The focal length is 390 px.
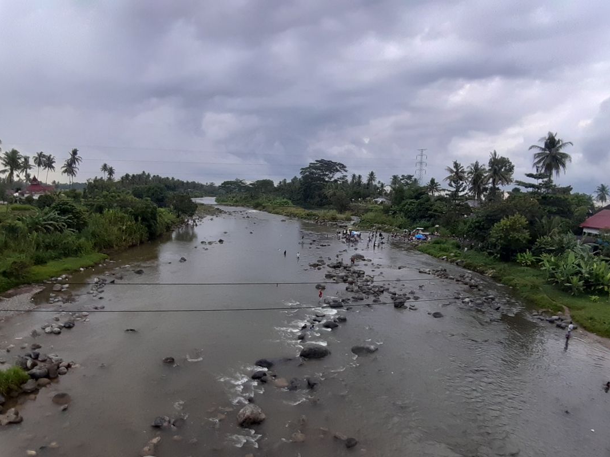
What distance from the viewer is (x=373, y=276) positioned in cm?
3136

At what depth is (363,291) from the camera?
2674cm

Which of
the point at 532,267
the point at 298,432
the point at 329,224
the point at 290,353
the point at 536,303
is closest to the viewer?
the point at 298,432

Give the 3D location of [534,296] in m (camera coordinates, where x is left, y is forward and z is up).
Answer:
(-15.32, 25.90, -4.52)

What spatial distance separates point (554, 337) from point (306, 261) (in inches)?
822

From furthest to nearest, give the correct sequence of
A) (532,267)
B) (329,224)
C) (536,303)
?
(329,224) → (532,267) → (536,303)

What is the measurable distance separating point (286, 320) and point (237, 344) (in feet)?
12.6

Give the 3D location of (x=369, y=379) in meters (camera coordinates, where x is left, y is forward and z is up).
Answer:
(-2.53, 15.19, -5.92)

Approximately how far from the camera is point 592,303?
77.8ft

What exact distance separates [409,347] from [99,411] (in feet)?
42.3

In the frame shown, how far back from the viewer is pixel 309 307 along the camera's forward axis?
2316 cm

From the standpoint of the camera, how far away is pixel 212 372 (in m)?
15.1

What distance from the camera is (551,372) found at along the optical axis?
16615 millimetres

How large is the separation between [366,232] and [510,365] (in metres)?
44.4

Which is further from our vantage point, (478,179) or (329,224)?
(329,224)

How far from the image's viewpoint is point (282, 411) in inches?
505

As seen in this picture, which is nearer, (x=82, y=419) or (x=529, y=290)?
(x=82, y=419)

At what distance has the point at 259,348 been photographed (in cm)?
1731

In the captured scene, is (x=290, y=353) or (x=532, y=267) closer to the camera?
(x=290, y=353)

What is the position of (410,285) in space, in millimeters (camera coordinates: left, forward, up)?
(-7900, 29176, -4322)

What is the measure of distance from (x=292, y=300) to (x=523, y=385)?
1302cm

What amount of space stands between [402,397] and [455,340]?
6.50 m

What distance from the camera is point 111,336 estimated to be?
1782 cm
